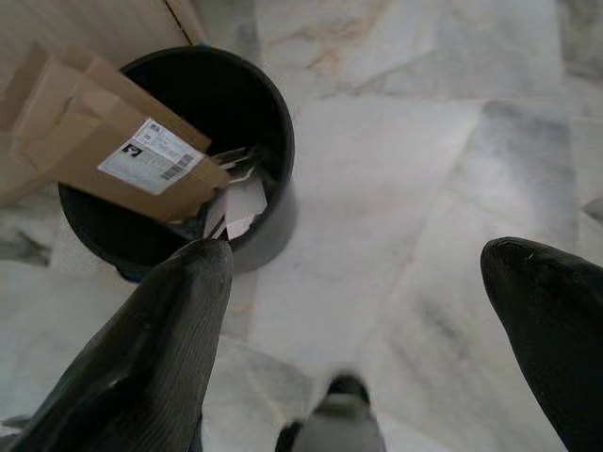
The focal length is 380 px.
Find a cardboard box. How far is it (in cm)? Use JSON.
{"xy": [90, 131], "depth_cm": 40.5}
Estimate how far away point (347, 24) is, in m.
0.78
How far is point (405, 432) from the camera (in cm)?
60.1
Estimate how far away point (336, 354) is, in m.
0.64
